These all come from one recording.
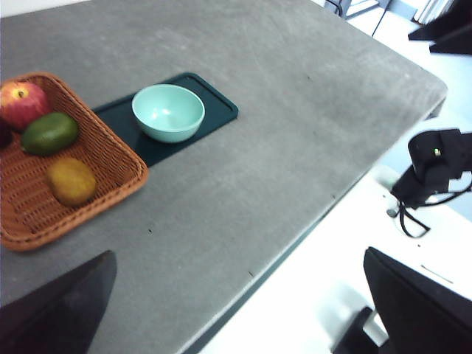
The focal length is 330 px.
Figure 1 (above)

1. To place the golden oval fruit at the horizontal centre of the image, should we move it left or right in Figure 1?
Right
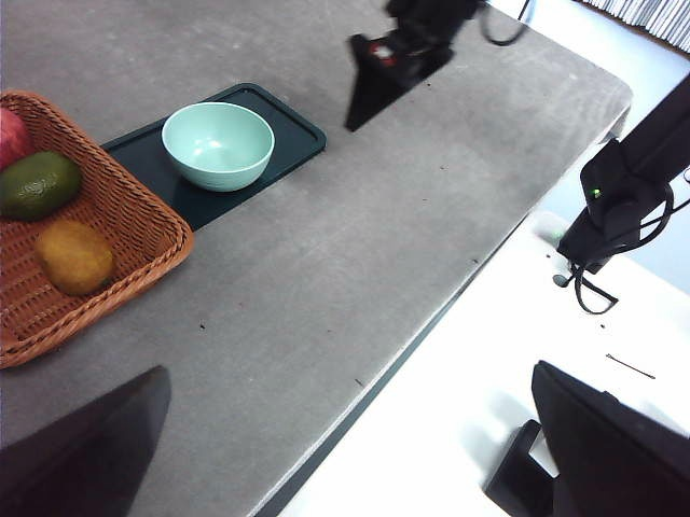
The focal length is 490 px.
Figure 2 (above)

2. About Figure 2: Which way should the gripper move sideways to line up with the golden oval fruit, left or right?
Left
